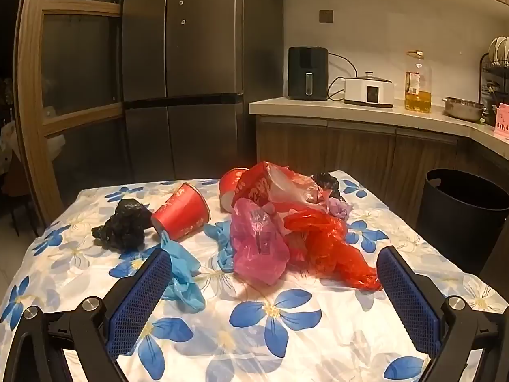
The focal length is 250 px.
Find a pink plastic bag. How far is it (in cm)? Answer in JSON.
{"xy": [261, 256], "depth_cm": 26.6}
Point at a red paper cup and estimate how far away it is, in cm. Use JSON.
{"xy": [185, 212], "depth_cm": 37.7}
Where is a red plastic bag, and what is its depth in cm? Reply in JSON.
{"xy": [336, 260], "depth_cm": 30.2}
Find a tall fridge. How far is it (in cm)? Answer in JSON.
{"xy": [203, 34], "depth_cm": 88.4}
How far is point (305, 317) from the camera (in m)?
0.26
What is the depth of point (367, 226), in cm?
44.1
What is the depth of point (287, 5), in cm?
133.3
